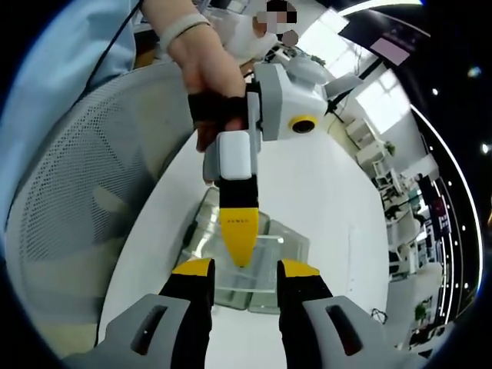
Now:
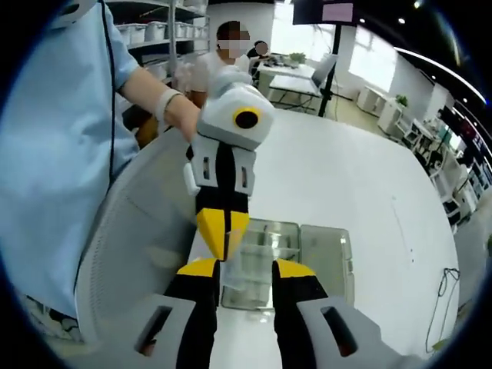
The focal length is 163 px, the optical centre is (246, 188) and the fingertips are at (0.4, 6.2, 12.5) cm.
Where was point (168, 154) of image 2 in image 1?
[159, 89]
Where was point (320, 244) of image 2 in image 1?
[283, 245]
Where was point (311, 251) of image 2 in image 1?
[274, 250]
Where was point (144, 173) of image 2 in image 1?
[125, 97]
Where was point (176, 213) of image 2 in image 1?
[138, 157]
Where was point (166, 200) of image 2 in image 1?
[135, 139]
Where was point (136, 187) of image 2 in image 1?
[110, 109]
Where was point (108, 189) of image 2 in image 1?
[76, 101]
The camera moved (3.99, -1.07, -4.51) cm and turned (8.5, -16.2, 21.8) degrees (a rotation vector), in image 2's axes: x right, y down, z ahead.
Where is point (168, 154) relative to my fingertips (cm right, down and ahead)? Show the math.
Same point in image 1: (159, 89)
Lens distortion: too large to triangulate
Depth by eye ≈ 29.8 cm
Right of the camera ≈ -15.6 cm
Down from the camera ≈ -6.8 cm
Offset = (right, down, depth) - fingertips = (-15.6, -6.8, 29.8) - (0.4, 6.2, 12.5) = (-16.0, -13.0, 17.3) cm
Would the fingertips close on that exact spot? no
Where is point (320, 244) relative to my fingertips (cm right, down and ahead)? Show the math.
Same point in image 1: (283, 245)
Lens distortion: too large to triangulate
Depth by eye ≈ 27.6 cm
Right of the camera ≈ 14.1 cm
Down from the camera ≈ 10.6 cm
Offset = (right, down, depth) - fingertips = (14.1, 10.6, 27.6) - (0.4, 6.2, 12.5) = (13.7, 4.4, 15.1) cm
Would the fingertips close on that exact spot? no
